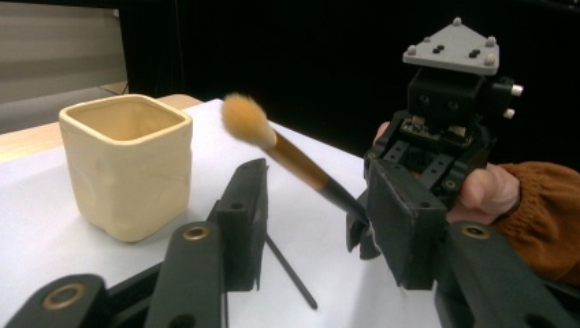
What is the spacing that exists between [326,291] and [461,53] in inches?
8.74

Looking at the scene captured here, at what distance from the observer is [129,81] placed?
4.233ft

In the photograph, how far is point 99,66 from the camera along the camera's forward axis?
147.6 centimetres

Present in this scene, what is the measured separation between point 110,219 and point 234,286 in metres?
0.229

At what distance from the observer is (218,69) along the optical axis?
3.990 feet

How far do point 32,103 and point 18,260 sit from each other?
1.615m

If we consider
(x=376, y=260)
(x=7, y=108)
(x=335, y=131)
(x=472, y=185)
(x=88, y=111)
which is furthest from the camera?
(x=7, y=108)

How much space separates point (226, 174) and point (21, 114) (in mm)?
1558

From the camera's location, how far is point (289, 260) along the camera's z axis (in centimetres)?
29.8

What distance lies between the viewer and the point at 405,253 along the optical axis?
0.248ft

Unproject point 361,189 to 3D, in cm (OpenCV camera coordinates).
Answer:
(10.4, 3.7, 43.6)

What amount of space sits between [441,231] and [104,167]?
23.7cm

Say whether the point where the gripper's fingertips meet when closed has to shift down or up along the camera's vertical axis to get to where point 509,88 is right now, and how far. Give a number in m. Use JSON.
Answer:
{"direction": "up", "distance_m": 0.057}

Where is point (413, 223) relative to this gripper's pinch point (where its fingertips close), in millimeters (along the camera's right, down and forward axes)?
(20, 7, -42)

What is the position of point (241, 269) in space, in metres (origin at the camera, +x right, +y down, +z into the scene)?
(-0.012, 0.026, 0.074)

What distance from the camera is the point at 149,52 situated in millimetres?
1255

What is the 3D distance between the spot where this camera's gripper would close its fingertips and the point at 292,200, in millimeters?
272

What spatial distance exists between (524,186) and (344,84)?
76.0 cm

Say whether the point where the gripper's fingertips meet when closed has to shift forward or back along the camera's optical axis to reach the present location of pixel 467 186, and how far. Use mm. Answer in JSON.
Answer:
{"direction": "forward", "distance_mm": 83}

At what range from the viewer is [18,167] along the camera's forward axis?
32.7cm

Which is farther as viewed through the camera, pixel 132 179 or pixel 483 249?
pixel 132 179

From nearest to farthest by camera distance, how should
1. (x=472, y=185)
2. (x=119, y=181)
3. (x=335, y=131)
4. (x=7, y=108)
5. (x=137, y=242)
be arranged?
(x=472, y=185) < (x=119, y=181) < (x=137, y=242) < (x=335, y=131) < (x=7, y=108)

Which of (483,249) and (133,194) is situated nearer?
(483,249)

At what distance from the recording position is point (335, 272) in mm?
297

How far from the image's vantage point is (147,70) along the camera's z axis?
50.98 inches

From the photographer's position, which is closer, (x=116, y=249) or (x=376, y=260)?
(x=116, y=249)

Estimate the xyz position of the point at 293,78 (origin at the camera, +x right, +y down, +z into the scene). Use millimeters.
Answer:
(10, -301, 1043)
